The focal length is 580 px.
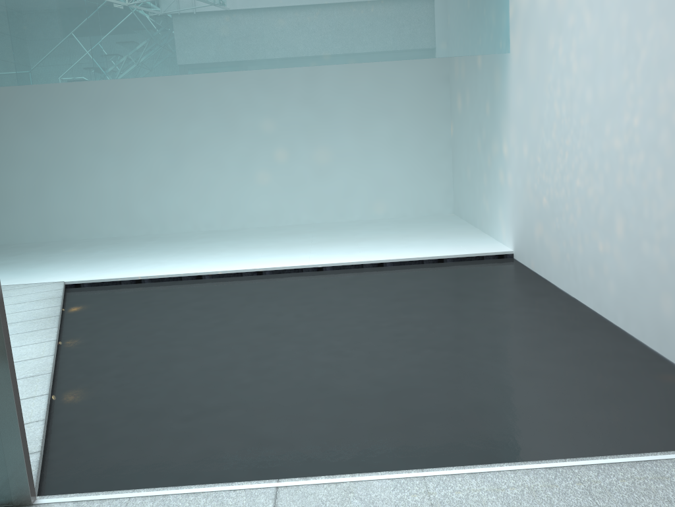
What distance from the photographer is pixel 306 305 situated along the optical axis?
3.86 m

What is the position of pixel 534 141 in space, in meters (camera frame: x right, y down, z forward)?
(1.40, -0.65, 4.15)

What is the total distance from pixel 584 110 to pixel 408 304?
1.55m

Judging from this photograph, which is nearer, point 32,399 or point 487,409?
point 487,409

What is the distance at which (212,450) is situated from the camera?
2117 mm

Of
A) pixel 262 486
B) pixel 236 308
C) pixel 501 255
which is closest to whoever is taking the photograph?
pixel 262 486

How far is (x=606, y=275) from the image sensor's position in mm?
3186

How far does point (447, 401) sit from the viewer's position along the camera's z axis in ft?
7.80

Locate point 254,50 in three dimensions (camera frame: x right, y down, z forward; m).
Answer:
(-0.65, -1.41, 4.52)

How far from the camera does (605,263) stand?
319 centimetres

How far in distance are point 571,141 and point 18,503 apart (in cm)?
326

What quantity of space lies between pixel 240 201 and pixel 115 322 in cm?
339

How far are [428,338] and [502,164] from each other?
2361 mm

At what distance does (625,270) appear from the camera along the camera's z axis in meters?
2.97

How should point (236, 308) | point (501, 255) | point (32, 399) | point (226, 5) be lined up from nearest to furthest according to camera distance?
1. point (32, 399)
2. point (236, 308)
3. point (226, 5)
4. point (501, 255)

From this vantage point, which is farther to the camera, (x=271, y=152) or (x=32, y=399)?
(x=271, y=152)

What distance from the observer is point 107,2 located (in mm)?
4445

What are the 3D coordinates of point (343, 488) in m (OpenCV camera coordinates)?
(0.02, 0.76, 1.74)

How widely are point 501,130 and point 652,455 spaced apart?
3.50m

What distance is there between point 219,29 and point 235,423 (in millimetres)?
3221

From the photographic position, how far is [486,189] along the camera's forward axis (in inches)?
218

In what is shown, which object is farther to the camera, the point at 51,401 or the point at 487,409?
the point at 51,401

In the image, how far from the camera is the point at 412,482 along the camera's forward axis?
5.72ft
